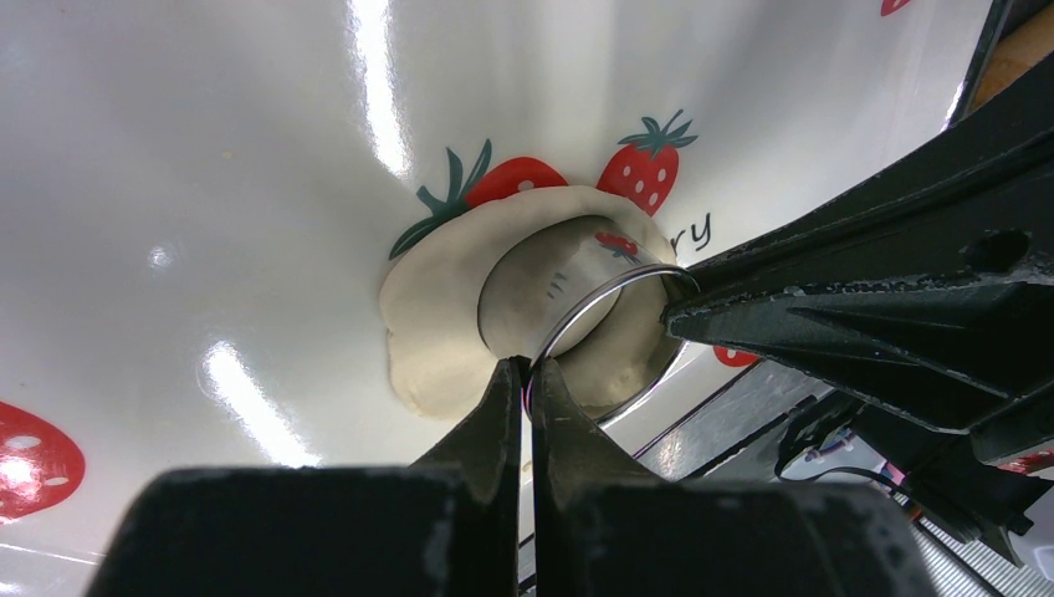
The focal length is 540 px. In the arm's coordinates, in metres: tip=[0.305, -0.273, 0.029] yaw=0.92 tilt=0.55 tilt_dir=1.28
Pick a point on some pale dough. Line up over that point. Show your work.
Pale dough: at (440, 360)
Where the gripper would land: (507, 339)
Gap right in the picture ≈ -0.018 m
Gap up in the picture ≈ -0.008 m
Picture right, in the arm's axes = (cos(yaw), sin(yaw)) = (cos(0.92), sin(0.92)) = (0.606, 0.796)
Picture up, in the arm's axes = (-sin(yaw), cos(yaw)) = (-0.796, 0.606)
Move = gap right × picture right + gap up × picture up = -0.018 × (0.606, 0.796) + (-0.008) × (-0.796, 0.606) = (-0.005, -0.019) m
Goal = tip + move = (0.305, -0.273) + (-0.005, -0.019) = (0.300, -0.292) m
Length of the move = √((-0.005)² + (-0.019)²) = 0.01965 m
Lined up before the move (within 0.02 m)? 0.01965 < 0.02, so yes
